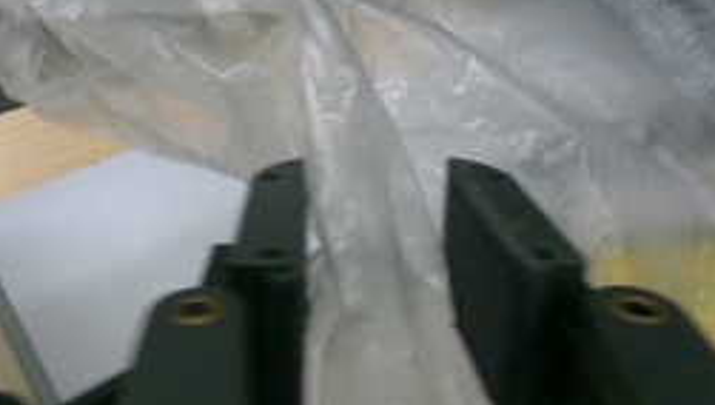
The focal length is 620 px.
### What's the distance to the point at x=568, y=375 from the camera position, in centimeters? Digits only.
7.9

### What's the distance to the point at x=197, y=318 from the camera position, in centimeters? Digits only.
6.9

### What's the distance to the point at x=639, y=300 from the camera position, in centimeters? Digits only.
7.2

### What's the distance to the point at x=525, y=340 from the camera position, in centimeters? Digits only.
7.8

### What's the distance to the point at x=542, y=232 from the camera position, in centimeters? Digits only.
8.4

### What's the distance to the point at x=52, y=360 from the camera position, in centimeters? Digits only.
25.9

